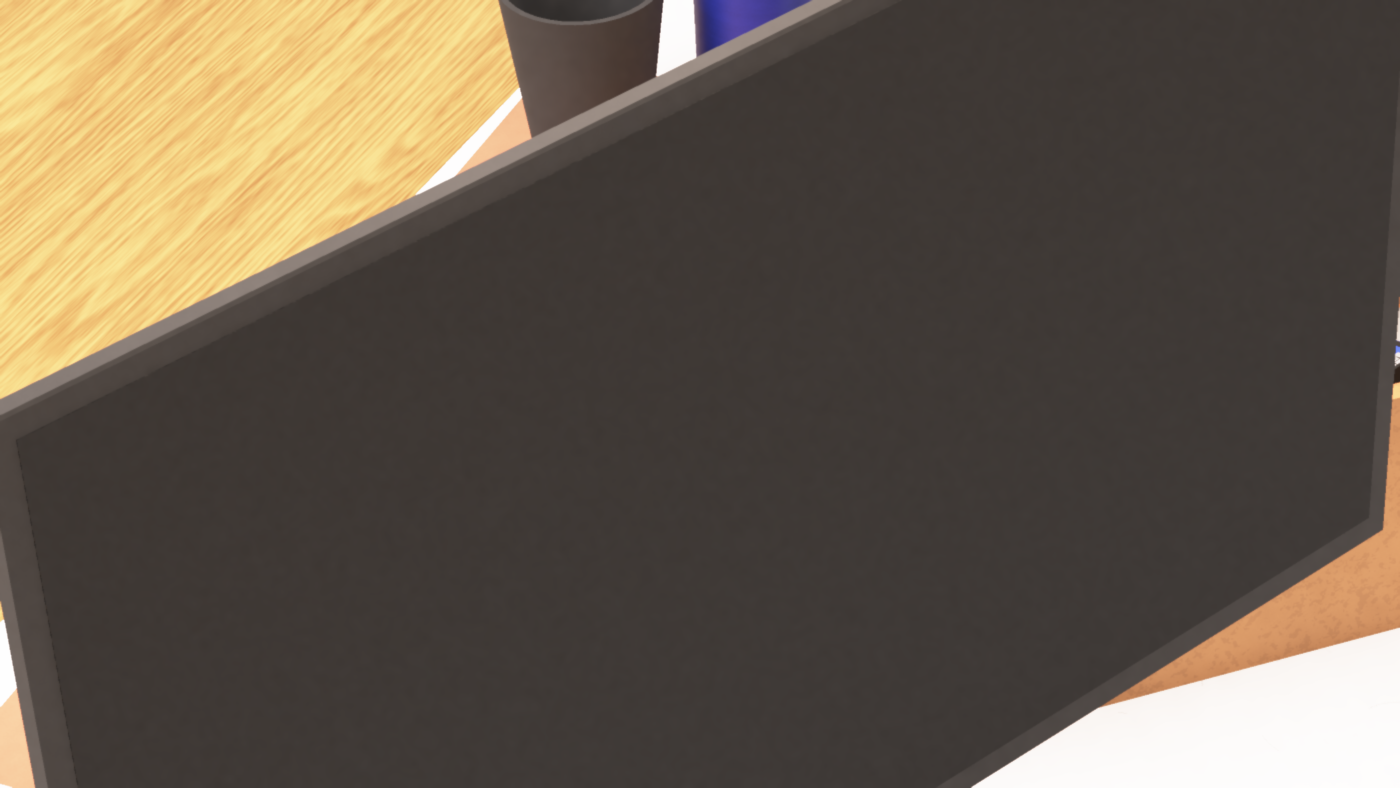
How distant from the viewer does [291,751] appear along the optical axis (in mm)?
1239

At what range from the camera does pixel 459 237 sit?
1.187 metres

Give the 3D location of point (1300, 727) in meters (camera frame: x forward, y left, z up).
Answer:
(1.680, -0.237, -0.132)

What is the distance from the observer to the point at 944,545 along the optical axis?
140.5cm

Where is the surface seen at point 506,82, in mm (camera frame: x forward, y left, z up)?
(3236, 147, 237)

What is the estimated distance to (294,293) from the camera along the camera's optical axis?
1.155m

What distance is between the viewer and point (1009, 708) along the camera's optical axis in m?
1.474

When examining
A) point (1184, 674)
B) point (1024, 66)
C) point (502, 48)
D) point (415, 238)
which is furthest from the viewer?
point (502, 48)

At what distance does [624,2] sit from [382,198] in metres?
1.123

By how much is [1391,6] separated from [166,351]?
0.494m

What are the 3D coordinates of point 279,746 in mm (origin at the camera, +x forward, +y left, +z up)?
(1234, 122, -102)

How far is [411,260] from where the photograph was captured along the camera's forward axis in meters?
1.178

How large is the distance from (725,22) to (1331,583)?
0.449 meters

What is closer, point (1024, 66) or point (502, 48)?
point (1024, 66)

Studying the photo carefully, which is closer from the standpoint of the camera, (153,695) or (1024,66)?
(153,695)

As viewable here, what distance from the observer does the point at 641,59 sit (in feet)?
6.476

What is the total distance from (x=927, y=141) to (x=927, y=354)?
3.19 inches

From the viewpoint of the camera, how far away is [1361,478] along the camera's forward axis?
5.106ft

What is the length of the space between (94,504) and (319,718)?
129mm

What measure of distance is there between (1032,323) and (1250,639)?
359 millimetres

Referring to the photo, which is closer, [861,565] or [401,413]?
[401,413]

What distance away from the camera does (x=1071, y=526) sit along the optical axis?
1448mm

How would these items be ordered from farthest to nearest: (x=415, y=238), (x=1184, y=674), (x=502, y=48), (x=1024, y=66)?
(x=502, y=48)
(x=1184, y=674)
(x=1024, y=66)
(x=415, y=238)
